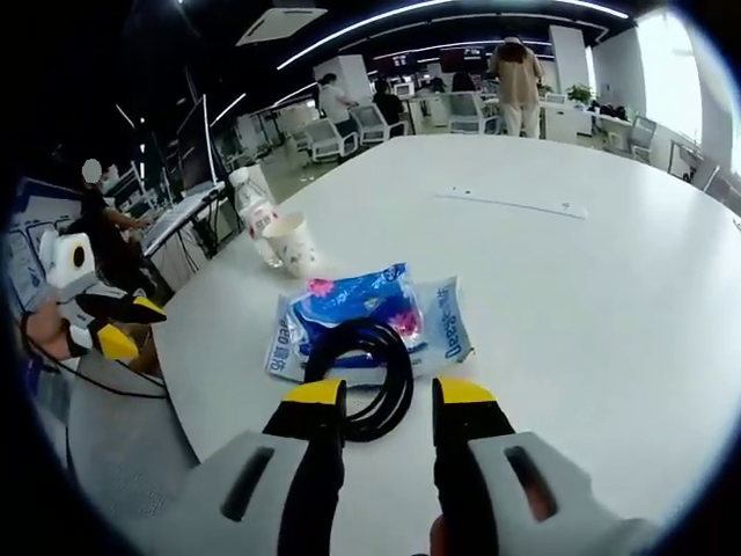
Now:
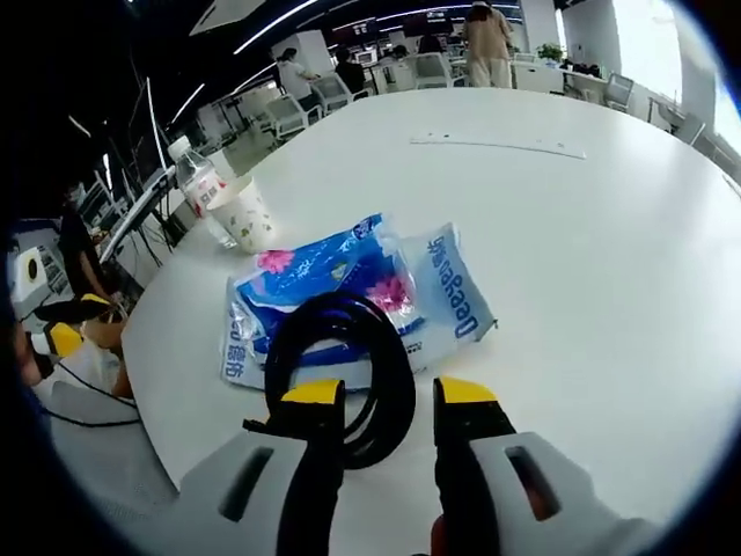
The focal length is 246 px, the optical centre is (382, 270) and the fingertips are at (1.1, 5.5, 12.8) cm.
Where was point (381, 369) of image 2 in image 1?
[392, 374]
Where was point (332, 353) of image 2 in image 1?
[358, 360]
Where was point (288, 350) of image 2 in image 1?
[325, 355]
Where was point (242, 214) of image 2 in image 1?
[293, 245]
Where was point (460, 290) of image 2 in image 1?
[453, 326]
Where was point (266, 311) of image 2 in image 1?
[312, 324]
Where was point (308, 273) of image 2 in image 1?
[346, 301]
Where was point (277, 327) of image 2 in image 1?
[318, 337]
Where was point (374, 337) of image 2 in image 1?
[390, 352]
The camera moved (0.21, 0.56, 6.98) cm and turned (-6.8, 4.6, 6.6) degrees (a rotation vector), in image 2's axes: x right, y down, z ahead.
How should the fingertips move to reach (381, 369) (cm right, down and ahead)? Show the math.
Same point in image 1: (392, 374)
Lens distortion: too large to triangulate
Depth ≈ 12.4 cm
Right of the camera ≈ 0.0 cm
Down from the camera ≈ 5.3 cm
Offset = (right, down, depth) - fingertips = (0.0, 5.3, 12.4) - (1.1, 5.5, 12.8) = (-1.1, -0.2, -0.4) cm
If I closed now, would that point be between the fingertips? yes
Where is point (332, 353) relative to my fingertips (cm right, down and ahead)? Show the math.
Same point in image 1: (358, 360)
Lens distortion: small
Corrected for the turn = (358, 360) rotated by (6.8, -4.6, -6.6) degrees = (348, 332)
Shift in y = 332 - 353 = -21 px
Pixels from centre = 332 - 270 = 62 px
Depth = (focal length * move down - pixels from centre * move ahead) / shift = (246 * 0.56 - 62 * 6.98) / (-21) = (137.76 - 432.76) / (-21) = -295 / (-21) = 14.0 cm
Right of the camera ≈ -3.0 cm
Down from the camera ≈ 5.0 cm
Offset = (right, down, depth) - fingertips = (-3.0, 5.0, 14.0) - (1.1, 5.5, 12.8) = (-4.1, -0.5, 1.2) cm
If I closed now, would that point be between the fingertips? maybe
